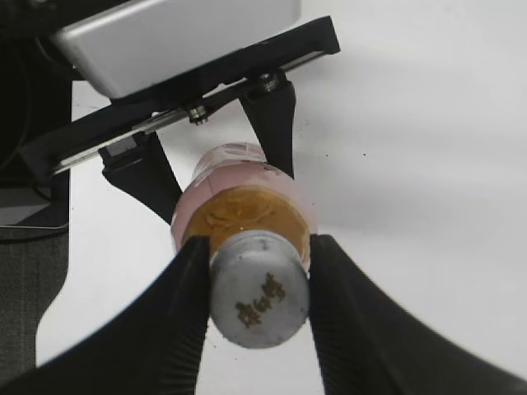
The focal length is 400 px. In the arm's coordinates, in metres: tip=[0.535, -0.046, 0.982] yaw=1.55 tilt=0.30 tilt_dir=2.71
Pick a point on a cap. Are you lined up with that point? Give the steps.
Cap: pixel (258, 279)
Where the gripper would land: (261, 267)
Error right in the picture ≈ -0.003 m
Error up in the picture ≈ 0.004 m
Picture right, in the arm's axes = (cos(yaw), sin(yaw)) = (cos(1.55), sin(1.55)) = (0.021, 1.000)
Picture up, in the arm's axes = (-sin(yaw), cos(yaw)) = (-1.000, 0.021)
Move = error right * picture right + error up * picture up = -0.003 * (0.021, 1.000) + 0.004 * (-1.000, 0.021) = (-0.004, -0.003) m
Goal = tip + move = (0.535, -0.046) + (-0.004, -0.003) = (0.531, -0.049) m
Length of the move = sqrt((-0.004)^2 + (-0.003)^2) = 0.005 m
Lined up (within 0.02 m)? 0.005 < 0.02, so yes
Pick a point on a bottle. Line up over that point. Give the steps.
Bottle: pixel (240, 202)
Where the gripper would land: (261, 267)
Error right in the picture ≈ -0.004 m
Error up in the picture ≈ 0.016 m
Picture right, in the arm's axes = (cos(yaw), sin(yaw)) = (cos(1.55), sin(1.55)) = (0.021, 1.000)
Picture up, in the arm's axes = (-sin(yaw), cos(yaw)) = (-1.000, 0.021)
Move = error right * picture right + error up * picture up = -0.004 * (0.021, 1.000) + 0.016 * (-1.000, 0.021) = (-0.016, -0.004) m
Goal = tip + move = (0.535, -0.046) + (-0.016, -0.004) = (0.519, -0.050) m
Length of the move = sqrt((-0.016)^2 + (-0.004)^2) = 0.016 m
Lined up before the move (within 0.02 m)? 0.016 < 0.02, so yes
